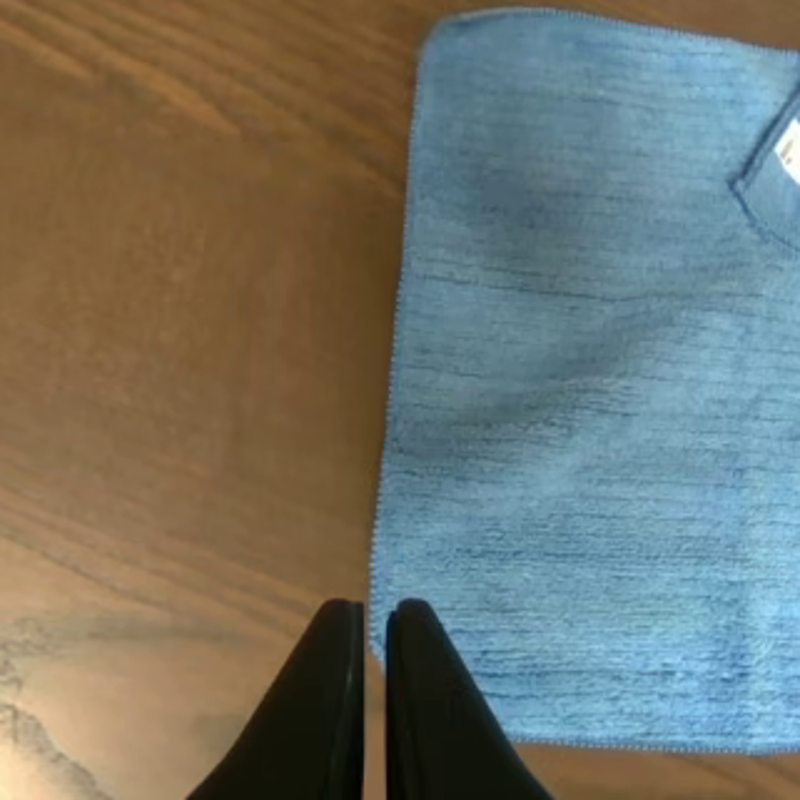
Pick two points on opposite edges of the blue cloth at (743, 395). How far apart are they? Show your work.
True size ≈ 31.0 cm
Opposite edges: (721, 748), (765, 51)
Size in pixels = √((765 − 721)² + (748 − 51)²) = 698 px
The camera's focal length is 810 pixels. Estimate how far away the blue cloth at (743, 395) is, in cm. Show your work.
Depth = focal length × true size / size in pixels = 810 × 31.0 / 698 = 36.0 cm
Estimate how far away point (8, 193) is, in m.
0.309
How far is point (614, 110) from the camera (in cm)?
36.2
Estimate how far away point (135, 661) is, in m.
0.284
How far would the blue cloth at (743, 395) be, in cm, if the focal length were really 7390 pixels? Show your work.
Depth = focal length × true size / size in pixels = 7390 × 31.0 / 698 = 328.2 cm
